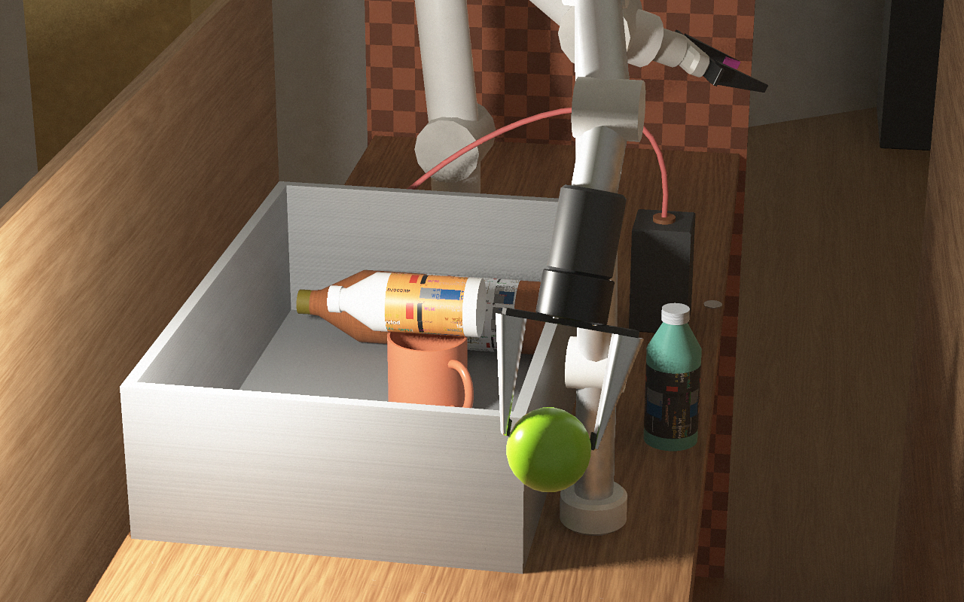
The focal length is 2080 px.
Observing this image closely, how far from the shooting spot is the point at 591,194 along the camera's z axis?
5.739 ft

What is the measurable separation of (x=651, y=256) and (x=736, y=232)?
741 mm

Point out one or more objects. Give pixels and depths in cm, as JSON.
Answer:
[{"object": "bottle", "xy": [414, 303], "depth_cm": 228.3}]

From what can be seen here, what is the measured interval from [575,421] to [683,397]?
1.688 ft

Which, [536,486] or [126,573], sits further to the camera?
[126,573]

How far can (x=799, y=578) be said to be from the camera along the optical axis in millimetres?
3492

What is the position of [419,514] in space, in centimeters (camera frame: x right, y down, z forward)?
(-6.1, 20.8, 203.5)

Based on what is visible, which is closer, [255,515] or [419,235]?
[255,515]

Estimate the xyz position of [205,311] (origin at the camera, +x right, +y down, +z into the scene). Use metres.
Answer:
(-0.300, 0.012, 2.262)

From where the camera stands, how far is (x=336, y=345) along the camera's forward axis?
2532 mm

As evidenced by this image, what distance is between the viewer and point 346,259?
2.593 meters

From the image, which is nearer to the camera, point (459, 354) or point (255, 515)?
point (255, 515)

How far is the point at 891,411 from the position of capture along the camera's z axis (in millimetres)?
4073

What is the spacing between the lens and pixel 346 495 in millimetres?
2041

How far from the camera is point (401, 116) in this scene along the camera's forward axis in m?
3.256

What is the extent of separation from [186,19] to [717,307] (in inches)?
45.70

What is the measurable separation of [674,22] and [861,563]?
1.019m

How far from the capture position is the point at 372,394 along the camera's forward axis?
240.6cm
